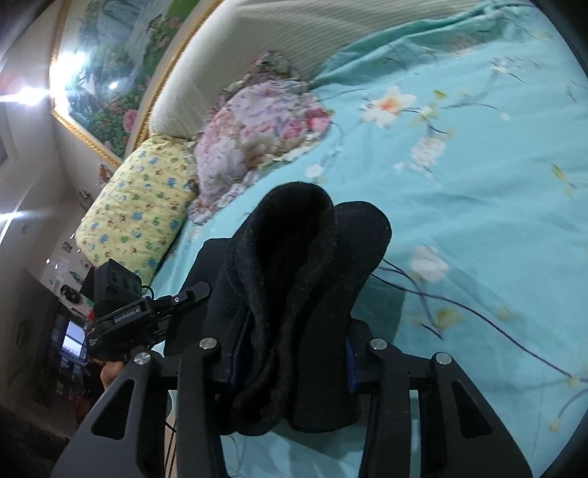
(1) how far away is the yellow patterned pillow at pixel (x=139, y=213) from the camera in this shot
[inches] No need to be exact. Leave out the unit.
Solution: 23
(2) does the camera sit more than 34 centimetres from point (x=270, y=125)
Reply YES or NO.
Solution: YES
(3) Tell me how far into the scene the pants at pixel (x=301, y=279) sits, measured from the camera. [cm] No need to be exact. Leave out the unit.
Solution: 9
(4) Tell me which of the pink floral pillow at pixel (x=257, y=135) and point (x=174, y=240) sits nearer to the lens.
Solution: pink floral pillow at pixel (x=257, y=135)
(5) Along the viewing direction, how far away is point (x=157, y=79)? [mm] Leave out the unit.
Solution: 657
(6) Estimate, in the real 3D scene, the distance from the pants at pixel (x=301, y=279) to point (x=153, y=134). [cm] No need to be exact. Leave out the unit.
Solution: 89
